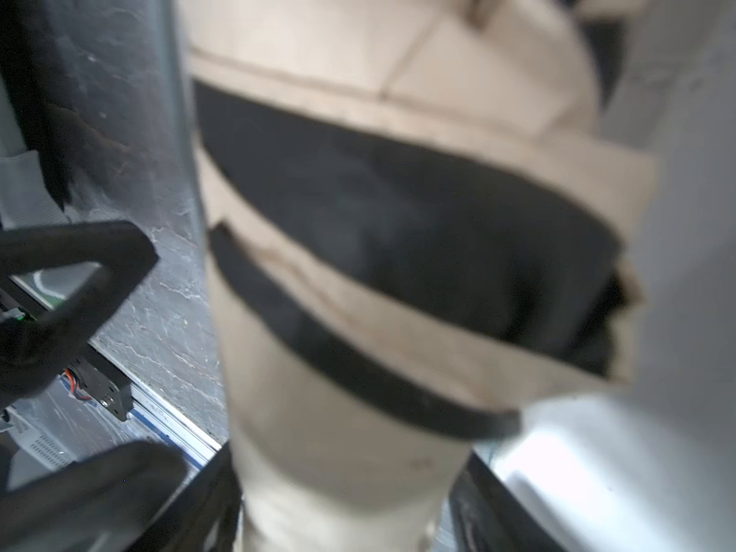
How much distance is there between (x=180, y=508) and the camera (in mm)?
63

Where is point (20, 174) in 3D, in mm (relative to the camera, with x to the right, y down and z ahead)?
(-149, -41, 123)

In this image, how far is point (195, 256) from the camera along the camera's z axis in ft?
0.444

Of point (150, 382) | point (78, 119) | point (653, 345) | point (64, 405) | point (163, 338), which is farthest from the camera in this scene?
point (64, 405)

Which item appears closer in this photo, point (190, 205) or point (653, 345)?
point (653, 345)

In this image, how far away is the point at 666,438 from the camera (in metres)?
0.092

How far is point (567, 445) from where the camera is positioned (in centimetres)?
10.6

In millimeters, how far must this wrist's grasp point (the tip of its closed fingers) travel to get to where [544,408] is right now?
63

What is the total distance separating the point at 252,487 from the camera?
0.070 m

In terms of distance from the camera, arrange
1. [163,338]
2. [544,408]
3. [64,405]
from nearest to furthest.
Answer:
[544,408] → [163,338] → [64,405]

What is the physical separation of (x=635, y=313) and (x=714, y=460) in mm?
49

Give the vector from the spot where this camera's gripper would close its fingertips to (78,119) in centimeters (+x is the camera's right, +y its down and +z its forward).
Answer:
(-11.8, -11.3, 2.9)

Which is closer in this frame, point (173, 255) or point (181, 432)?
point (173, 255)

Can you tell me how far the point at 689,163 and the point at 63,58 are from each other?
19.3 cm

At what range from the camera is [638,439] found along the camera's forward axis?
0.095 metres

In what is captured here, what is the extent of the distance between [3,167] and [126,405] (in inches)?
8.55

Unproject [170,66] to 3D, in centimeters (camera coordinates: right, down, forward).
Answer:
(-6.4, -6.3, 9.6)

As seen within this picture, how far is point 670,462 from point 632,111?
0.093m

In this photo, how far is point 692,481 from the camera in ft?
0.313

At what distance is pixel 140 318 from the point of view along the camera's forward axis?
0.610ft

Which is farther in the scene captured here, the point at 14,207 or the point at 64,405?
the point at 64,405

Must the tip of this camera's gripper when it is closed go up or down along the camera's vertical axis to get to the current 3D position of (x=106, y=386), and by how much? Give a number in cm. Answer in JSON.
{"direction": "down", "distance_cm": 3.6}

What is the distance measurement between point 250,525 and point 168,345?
148mm

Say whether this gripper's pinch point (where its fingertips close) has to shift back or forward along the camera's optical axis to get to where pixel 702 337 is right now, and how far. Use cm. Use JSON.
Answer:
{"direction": "back", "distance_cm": 1.8}

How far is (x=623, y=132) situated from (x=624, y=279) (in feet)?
0.103

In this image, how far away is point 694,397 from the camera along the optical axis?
8.4cm

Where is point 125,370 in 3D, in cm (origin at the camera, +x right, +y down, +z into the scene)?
(-19.6, 7.2, 23.7)
